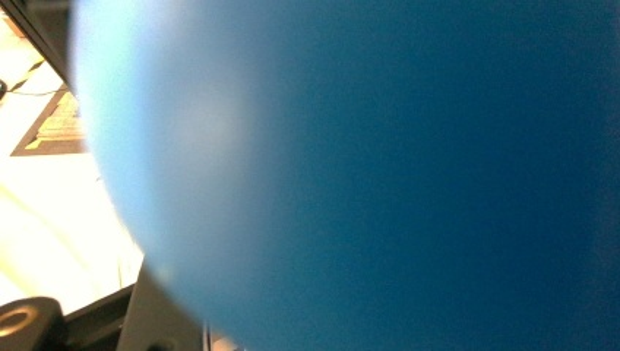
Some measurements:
[INFO] farther object (the spot at (107, 263) | the spot at (88, 319)): the spot at (107, 263)
